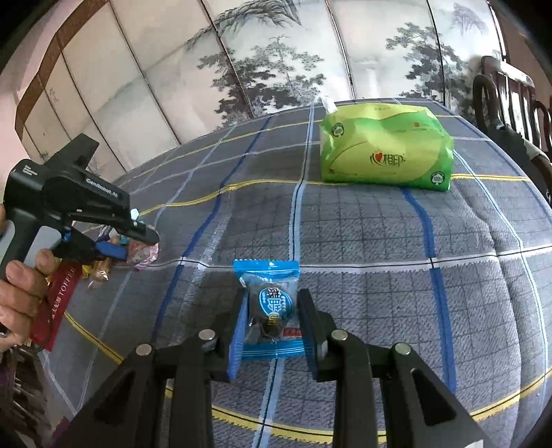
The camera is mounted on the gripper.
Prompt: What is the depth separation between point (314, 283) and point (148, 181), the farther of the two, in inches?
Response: ~12.2 inches

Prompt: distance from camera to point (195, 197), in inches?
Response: ~11.0 inches

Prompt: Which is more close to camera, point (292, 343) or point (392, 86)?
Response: point (292, 343)

